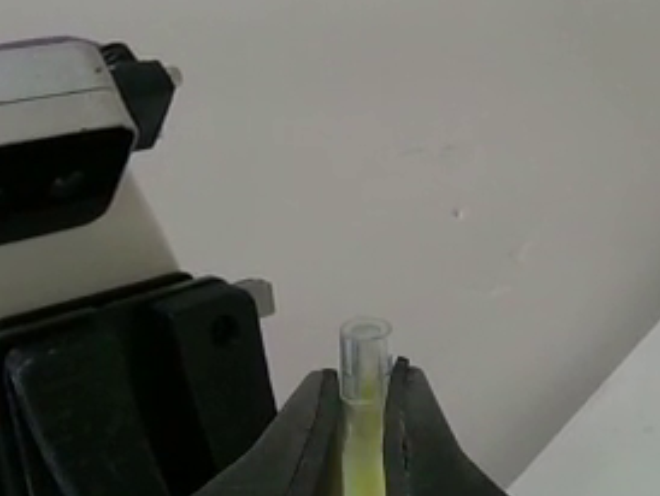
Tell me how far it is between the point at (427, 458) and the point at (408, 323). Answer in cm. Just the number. 65.2
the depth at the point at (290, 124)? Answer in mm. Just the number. 719
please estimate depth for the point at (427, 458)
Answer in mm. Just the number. 101
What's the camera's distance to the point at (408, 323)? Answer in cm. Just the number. 75.0
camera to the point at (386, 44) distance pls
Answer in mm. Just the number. 718
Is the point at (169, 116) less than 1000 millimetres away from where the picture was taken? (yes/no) Yes.
